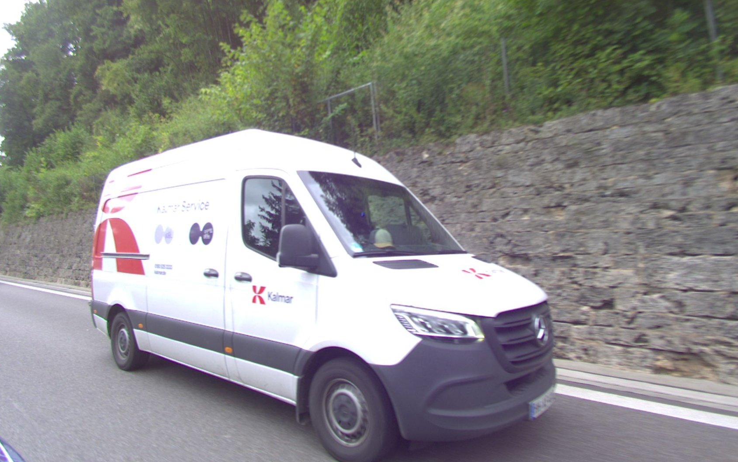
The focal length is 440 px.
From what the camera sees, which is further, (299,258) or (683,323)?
(683,323)

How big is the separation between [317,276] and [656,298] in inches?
149

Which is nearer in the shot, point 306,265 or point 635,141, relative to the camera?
point 306,265

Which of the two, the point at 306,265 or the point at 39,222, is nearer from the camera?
the point at 306,265

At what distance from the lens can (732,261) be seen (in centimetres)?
465

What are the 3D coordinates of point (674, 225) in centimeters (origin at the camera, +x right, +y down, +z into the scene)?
(338, -6, 498)

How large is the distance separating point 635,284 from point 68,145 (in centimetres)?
3476

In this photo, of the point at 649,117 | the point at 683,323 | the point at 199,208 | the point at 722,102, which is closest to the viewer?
the point at 199,208

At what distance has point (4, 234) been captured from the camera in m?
27.5

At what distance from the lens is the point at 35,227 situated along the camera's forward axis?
22.7m

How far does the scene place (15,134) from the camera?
171 feet

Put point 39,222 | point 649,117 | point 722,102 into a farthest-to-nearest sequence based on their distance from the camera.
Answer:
point 39,222
point 649,117
point 722,102

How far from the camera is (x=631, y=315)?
16.6 ft

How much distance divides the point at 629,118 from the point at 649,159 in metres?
0.62

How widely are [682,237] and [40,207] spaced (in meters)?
27.5

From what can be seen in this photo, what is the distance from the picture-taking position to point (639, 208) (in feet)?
17.4

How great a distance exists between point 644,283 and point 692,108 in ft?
6.71

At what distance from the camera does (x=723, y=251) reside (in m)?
4.70

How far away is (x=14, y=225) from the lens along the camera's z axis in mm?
26124

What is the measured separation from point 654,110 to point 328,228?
13.8 feet

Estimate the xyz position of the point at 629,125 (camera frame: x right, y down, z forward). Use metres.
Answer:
(3.24, -1.28, 5.59)

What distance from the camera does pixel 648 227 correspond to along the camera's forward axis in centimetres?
513

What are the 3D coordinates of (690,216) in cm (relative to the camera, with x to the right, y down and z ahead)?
(354, -15, 496)
